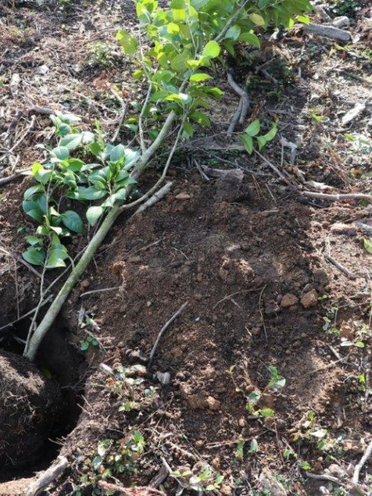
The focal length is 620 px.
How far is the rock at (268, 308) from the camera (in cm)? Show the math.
Endpoints: (258, 308), (280, 308)
Physical span: about 10.5 cm
Span in the image = 280 - 258 = 22 px
Distance from the camera = focal length * physical span / span in the image = 620 * 10.5 / 22 = 295.9 cm
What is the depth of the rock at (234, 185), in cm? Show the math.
Endpoints: (215, 190), (249, 190)
Physical span: about 18.1 cm
Span in the image = 249 - 215 = 34 px
Distance from the camera = focal length * physical span / span in the image = 620 * 18.1 / 34 = 330.1 cm
